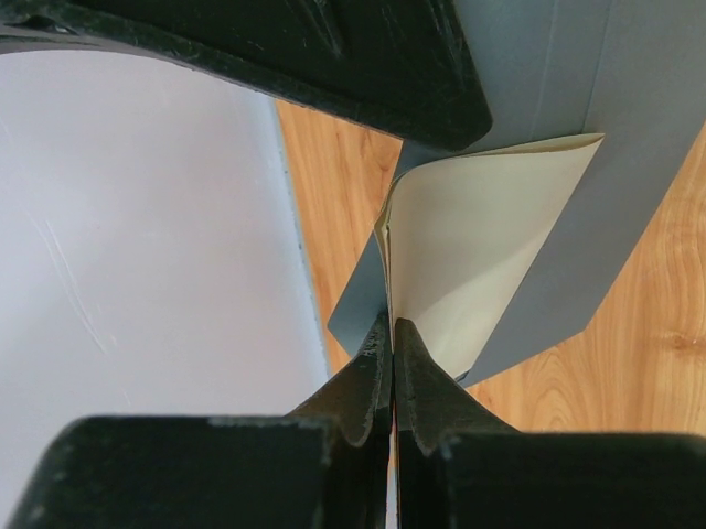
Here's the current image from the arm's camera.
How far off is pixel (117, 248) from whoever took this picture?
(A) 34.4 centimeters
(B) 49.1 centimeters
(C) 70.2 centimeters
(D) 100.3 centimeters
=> (B) 49.1 centimeters
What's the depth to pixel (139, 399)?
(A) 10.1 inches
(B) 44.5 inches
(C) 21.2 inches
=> (C) 21.2 inches
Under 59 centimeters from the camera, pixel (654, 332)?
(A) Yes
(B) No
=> (A) Yes
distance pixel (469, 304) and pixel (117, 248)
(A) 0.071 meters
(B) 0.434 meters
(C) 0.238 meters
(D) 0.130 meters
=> (B) 0.434 meters
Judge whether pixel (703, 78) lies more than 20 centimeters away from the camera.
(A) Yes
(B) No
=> (B) No
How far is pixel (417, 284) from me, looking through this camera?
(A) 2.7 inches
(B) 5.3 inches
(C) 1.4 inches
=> (B) 5.3 inches
